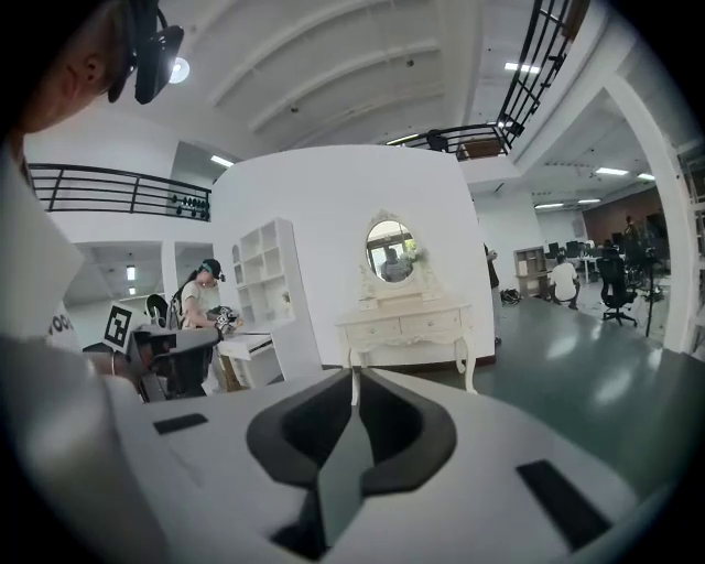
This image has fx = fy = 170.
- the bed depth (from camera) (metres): Bed not found.
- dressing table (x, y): x=408, y=327
